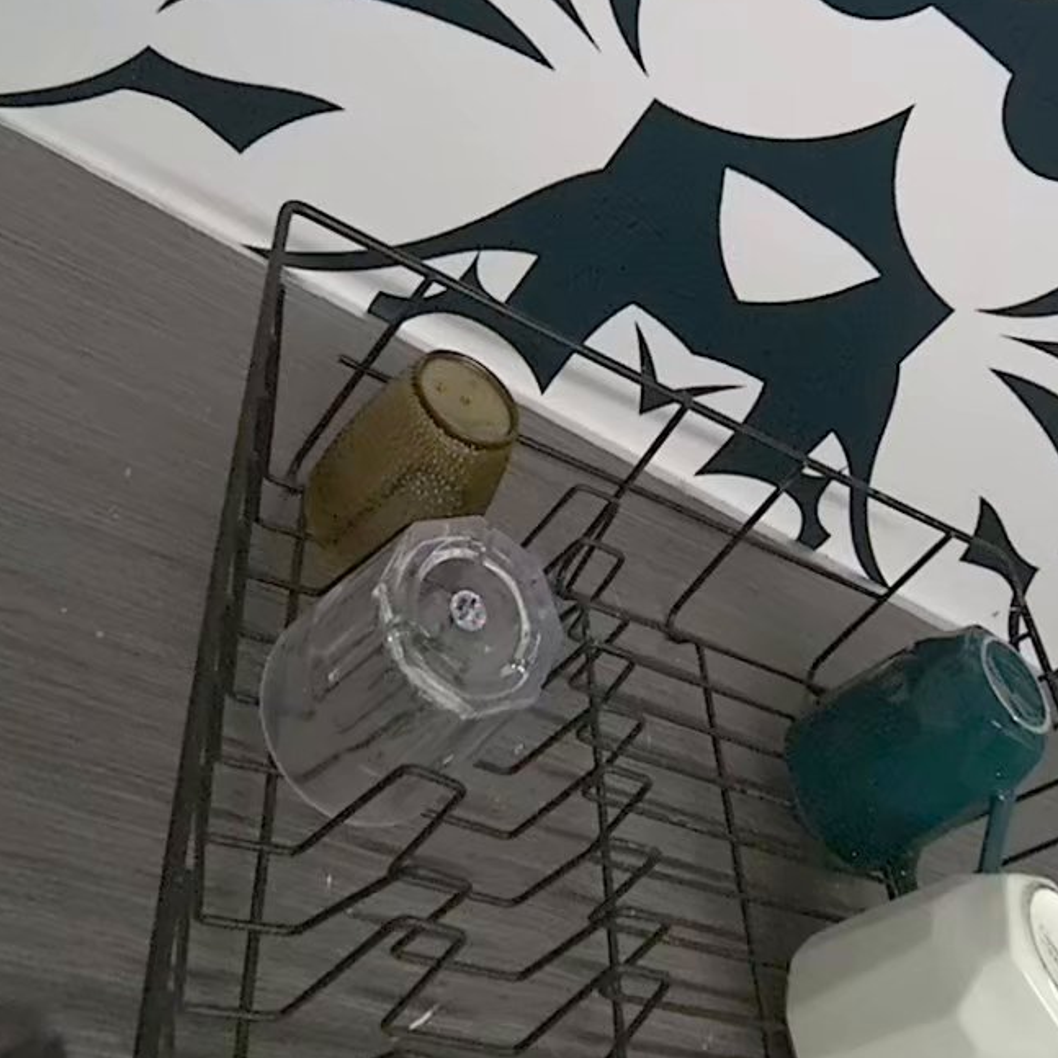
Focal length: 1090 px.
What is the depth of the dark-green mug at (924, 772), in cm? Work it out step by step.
Real size ≈ 12.8 cm
Edge pixels: (817, 840), (1047, 696)
Apparent size = sqrt((1047 - 817)^2 + (840 - 696)^2) = 271 px
Distance from the camera = focal length * real size / apparent size = 1090 * 12.8 / 271 = 51.5 cm
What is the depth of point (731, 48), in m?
0.560
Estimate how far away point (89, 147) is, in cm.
57.8
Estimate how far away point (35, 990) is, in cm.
33.3
